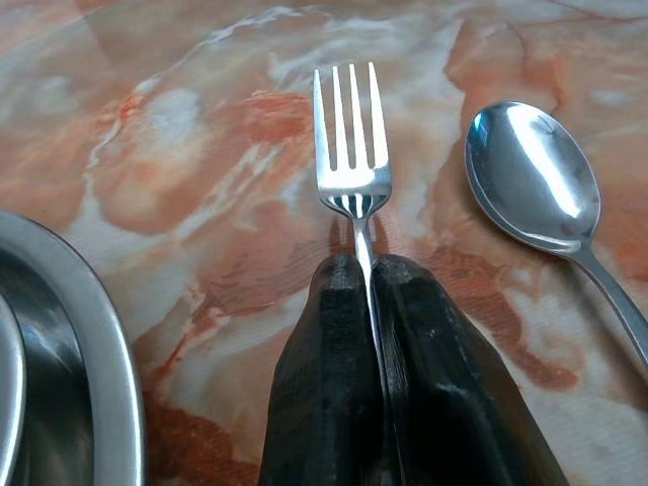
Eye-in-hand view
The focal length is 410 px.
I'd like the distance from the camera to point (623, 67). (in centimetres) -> Approximately 18.4 centimetres.
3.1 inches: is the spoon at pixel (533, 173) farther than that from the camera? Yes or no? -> Yes.
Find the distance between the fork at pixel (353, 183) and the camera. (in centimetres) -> Approximately 13.1 centimetres.
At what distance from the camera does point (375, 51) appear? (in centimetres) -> Approximately 21.8 centimetres.
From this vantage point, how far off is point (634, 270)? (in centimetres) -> Approximately 12.1 centimetres.
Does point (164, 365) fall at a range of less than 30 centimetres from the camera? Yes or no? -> Yes.
